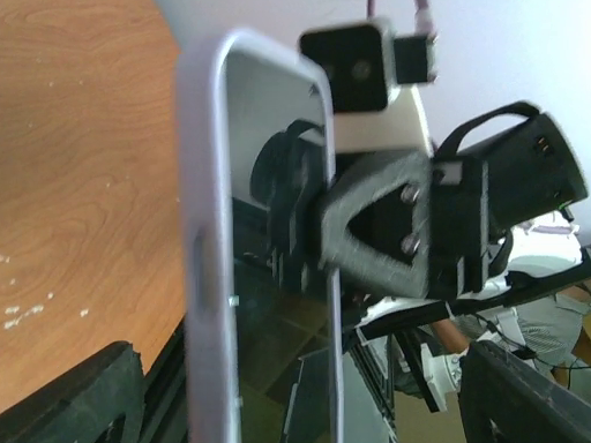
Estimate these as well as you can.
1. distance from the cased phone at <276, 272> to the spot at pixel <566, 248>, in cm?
41.7
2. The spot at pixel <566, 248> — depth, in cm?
43.9
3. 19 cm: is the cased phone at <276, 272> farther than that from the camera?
Nope
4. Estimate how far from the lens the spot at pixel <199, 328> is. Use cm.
9.7
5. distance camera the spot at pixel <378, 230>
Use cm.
18.9
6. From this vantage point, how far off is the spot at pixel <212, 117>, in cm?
9.0
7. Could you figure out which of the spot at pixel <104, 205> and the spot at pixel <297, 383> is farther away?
spot at pixel <104, 205>
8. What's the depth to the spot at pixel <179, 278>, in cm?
48.7
